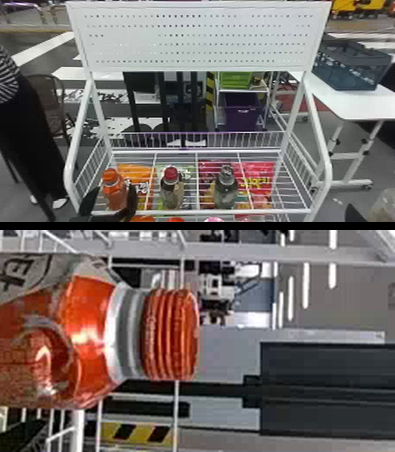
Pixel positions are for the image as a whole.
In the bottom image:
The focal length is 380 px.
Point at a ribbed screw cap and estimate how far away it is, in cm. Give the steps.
Pixel: (172, 335)
Opposite edges: (170, 290), (170, 379)
Apparent size = 379 - 290 = 89 px
Real size ≈ 3.5 cm
Distance from the camera = focal length · real size / apparent size = 380 · 3.5 / 89 = 14.9 cm
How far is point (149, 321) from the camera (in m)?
0.141
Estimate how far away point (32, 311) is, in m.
0.130
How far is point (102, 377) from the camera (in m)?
0.143
